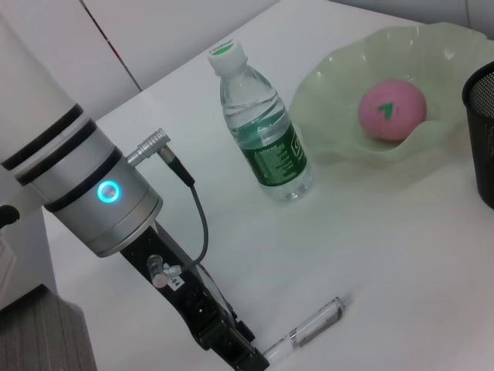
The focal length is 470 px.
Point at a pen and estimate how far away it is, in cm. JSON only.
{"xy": [309, 332], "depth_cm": 38.1}
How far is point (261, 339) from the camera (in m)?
0.40
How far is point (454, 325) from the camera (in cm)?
34.2
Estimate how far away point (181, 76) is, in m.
0.87
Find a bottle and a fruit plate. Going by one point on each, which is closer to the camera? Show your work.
Bottle: pixel (262, 127), depth ≈ 44.6 cm
Fruit plate: pixel (340, 78), depth ≈ 57.0 cm
Comparison: 44.6 < 57.0
Answer: bottle
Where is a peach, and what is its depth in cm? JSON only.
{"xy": [390, 109], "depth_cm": 47.1}
